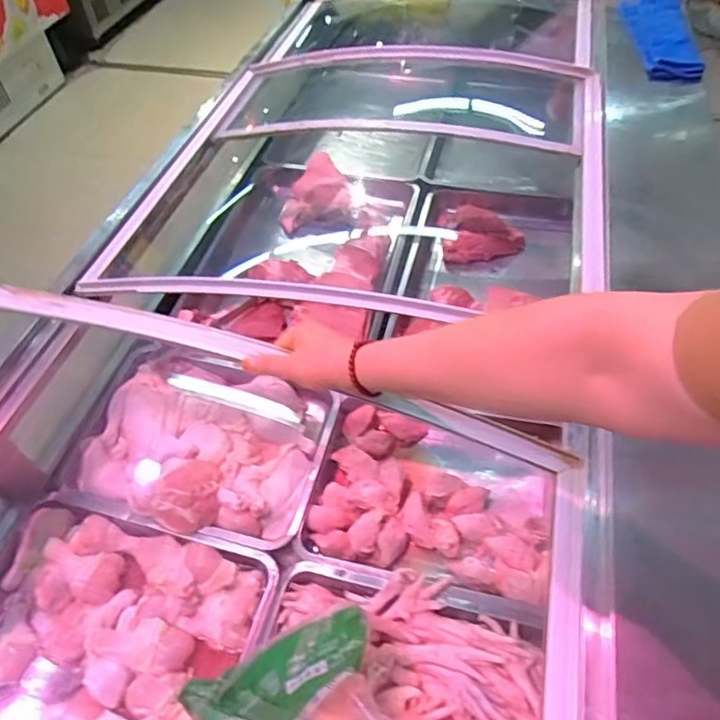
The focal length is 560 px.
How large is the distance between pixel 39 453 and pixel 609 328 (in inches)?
31.24

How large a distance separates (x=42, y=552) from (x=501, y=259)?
37.76 inches

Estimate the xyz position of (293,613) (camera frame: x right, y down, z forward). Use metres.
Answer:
(-0.086, 0.331, 0.735)

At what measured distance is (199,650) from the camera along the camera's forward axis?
727 millimetres

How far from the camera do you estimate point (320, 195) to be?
1230mm

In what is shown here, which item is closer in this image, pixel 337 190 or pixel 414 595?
pixel 414 595

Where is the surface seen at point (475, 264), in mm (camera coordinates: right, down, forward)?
(241, -200, 1173)

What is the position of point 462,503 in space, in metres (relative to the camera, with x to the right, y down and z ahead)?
(0.150, 0.212, 0.829)

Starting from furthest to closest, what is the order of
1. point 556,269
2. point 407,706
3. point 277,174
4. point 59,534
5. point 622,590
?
point 277,174
point 556,269
point 59,534
point 407,706
point 622,590

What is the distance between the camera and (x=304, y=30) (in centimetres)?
145.8

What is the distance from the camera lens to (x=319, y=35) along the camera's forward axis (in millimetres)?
1510

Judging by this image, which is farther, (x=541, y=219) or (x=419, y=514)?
(x=541, y=219)

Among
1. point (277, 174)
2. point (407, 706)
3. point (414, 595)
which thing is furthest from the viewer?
point (277, 174)

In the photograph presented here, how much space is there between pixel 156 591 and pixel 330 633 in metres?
0.285

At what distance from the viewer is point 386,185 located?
1.249 m

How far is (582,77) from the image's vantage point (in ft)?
3.616

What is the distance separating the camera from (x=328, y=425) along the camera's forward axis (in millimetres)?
947

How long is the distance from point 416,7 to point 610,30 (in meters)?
0.531

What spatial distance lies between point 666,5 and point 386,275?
900mm

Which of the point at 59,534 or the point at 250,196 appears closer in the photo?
the point at 59,534

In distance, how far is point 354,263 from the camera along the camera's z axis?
1.098 metres

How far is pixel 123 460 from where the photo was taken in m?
0.861

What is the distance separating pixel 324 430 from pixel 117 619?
1.310 feet
